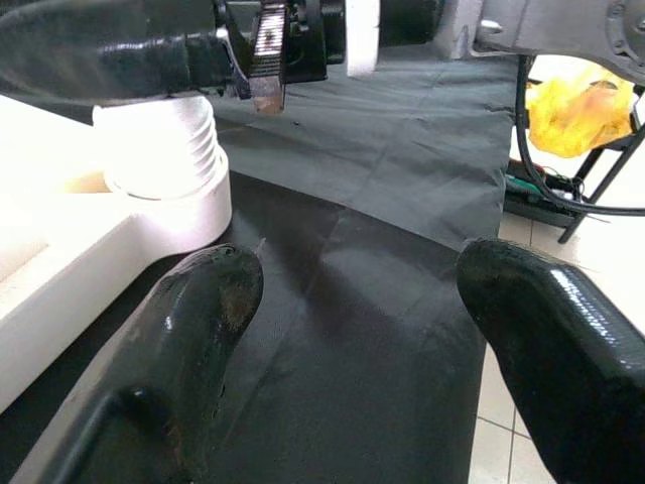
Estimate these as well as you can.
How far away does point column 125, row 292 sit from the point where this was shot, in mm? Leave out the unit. 191
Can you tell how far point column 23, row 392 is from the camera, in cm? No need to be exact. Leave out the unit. 15
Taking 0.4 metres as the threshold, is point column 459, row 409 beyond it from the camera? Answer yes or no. No.
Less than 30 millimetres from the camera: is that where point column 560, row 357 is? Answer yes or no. No.
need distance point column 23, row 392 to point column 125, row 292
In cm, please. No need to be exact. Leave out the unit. 5
